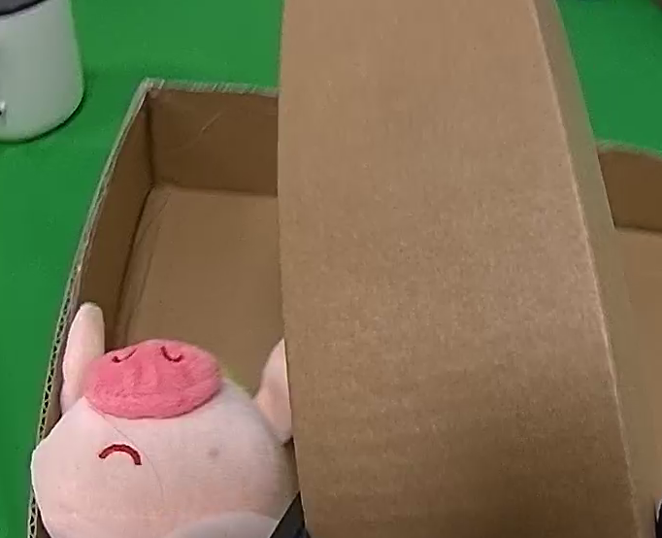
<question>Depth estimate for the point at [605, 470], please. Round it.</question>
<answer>roughly 8 centimetres</answer>
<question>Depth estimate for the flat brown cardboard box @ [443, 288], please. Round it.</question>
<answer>roughly 10 centimetres</answer>
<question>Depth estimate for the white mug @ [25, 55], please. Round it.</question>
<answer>roughly 39 centimetres</answer>
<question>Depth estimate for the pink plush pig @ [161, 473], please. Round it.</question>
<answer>roughly 19 centimetres</answer>
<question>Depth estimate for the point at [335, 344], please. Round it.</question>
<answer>roughly 11 centimetres</answer>
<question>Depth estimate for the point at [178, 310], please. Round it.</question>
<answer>roughly 35 centimetres</answer>
